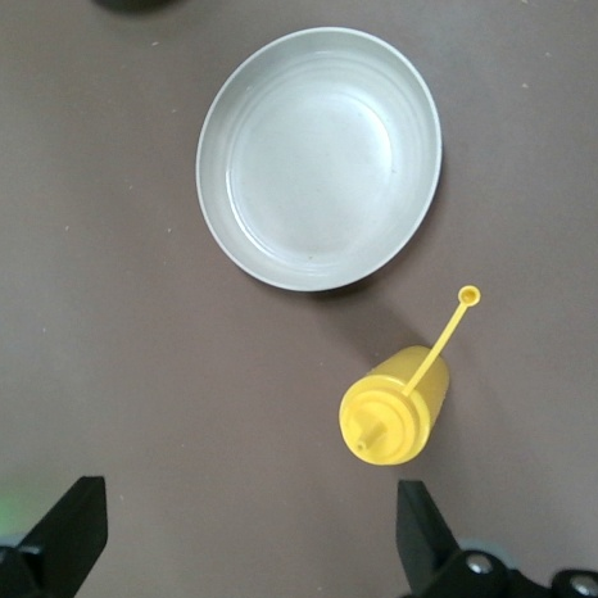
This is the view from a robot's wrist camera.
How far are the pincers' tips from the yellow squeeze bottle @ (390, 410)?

Estimated at 0.102 m.

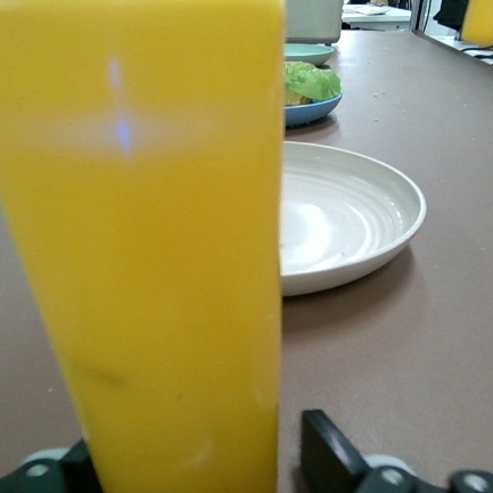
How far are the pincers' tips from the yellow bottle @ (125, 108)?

Estimated at 0.136 m.

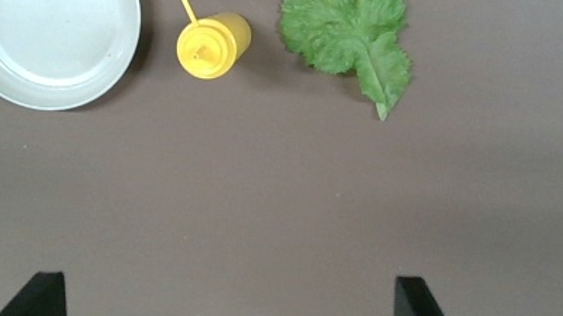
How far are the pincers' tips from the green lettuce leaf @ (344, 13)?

Estimated at 0.425 m.

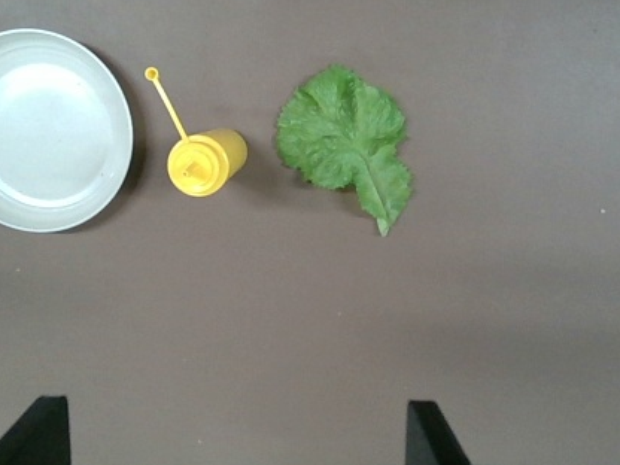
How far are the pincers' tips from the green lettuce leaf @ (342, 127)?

Estimated at 0.424 m.

